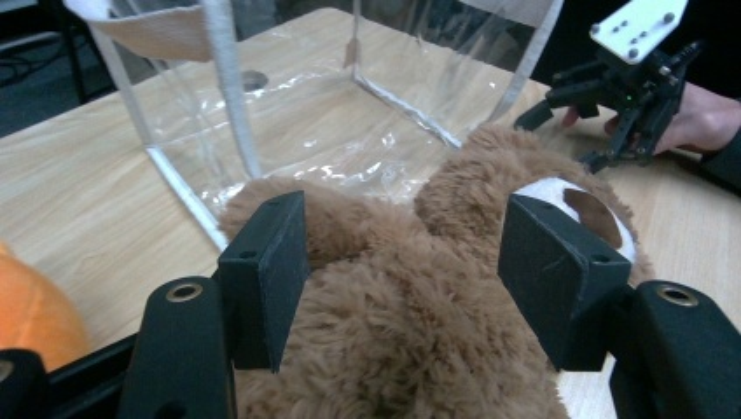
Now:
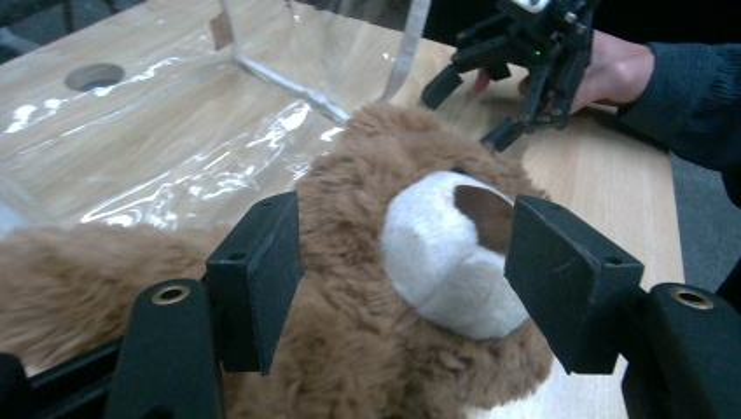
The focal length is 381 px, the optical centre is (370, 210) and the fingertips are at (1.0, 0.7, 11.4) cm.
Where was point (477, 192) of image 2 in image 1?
[581, 194]
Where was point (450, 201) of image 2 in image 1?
[560, 197]
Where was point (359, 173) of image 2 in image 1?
[487, 172]
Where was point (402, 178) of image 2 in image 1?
[520, 180]
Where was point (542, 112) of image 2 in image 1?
[627, 150]
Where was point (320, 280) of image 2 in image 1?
[454, 243]
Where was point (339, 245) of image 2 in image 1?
[470, 221]
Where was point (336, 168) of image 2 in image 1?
[466, 168]
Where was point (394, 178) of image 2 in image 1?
[514, 179]
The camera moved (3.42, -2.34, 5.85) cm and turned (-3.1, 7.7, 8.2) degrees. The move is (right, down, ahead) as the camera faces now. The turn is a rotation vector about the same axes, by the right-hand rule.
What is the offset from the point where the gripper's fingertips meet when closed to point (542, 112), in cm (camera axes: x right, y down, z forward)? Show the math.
Match in image 1: (627, 150)
Lens distortion: small
Corrected for the turn = (627, 150) rotated by (3.1, -7.7, -8.2) degrees = (549, 104)
Disparity in y = 104 - 112 = -8 px, too small to triangulate
Depth by eye ≈ 28.8 cm
Right of the camera = (x - centre x) × depth / focal length = (542 - 370) × 28.8 / 381 = 13.0 cm
Down from the camera = (y - centre y) × depth / focal length = (112 - 210) × 28.8 / 381 = -7.4 cm
Offset = (right, down, depth) - fingertips = (13.0, -7.4, 28.8) - (1.0, 0.7, 11.4) = (12.0, -8.1, 17.4) cm
Between the fingers? no
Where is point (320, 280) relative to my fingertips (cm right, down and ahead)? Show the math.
Match in image 1: (454, 243)
Lens distortion: small
Corrected for the turn = (454, 243) rotated by (3.1, -7.7, -8.2) degrees = (404, 213)
Disparity in x = 404 - 320 = 84 px
Pixels from centre = 404 - 370 = 34 px
Depth = (focal length × move right - pixels from centre × move ahead) / disparity = (381 × 3.42 - 34 × 5.85) / 84 = (1303.02 - 198.9) / 84 = 1104.12 / 84 = 13.1 cm
Right of the camera = (x - centre x) × depth / focal length = (320 - 370) × 13.1 / 381 = -1.7 cm
Down from the camera = (y - centre y) × depth / focal length = (280 - 210) × 13.1 / 381 = 2.4 cm
Offset = (right, down, depth) - fingertips = (-1.7, 2.4, 13.1) - (1.0, 0.7, 11.4) = (-2.7, 1.7, 1.7) cm
Between the fingers? no
